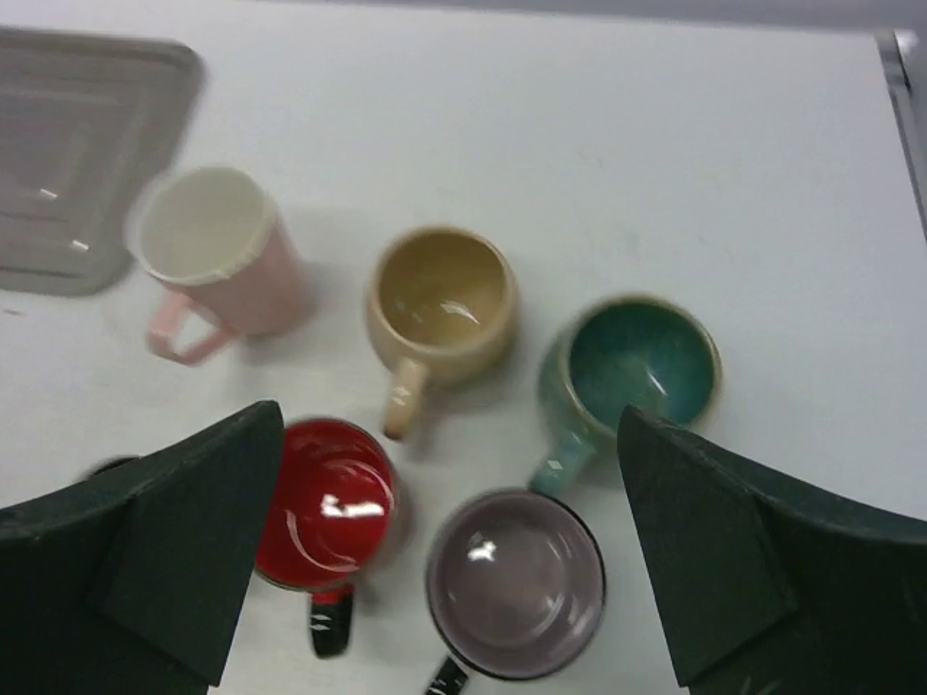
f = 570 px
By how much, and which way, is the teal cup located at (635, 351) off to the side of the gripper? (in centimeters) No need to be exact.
right by 11 cm
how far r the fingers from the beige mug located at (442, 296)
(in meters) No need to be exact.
roughly 0.24 m
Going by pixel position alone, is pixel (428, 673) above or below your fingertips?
below
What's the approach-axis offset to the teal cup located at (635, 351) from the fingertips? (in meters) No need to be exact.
roughly 0.15 m
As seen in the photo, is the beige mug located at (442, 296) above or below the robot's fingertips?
above
